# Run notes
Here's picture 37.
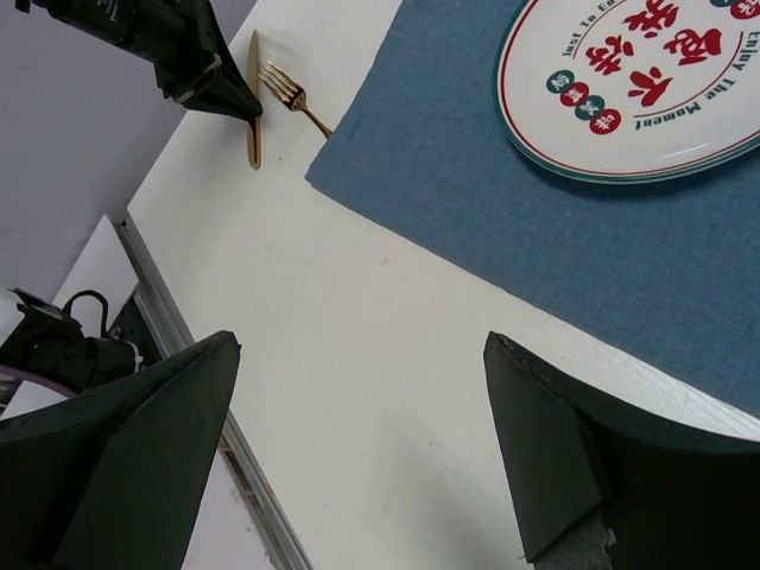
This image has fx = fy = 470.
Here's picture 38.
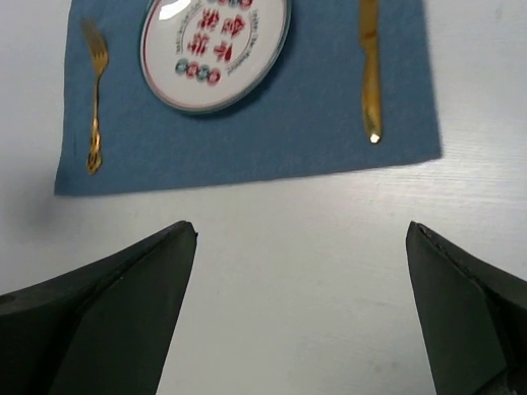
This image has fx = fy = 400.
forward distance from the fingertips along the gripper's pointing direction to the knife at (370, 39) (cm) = 28.5
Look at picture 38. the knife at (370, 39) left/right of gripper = right
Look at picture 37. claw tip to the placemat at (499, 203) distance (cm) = 21.7
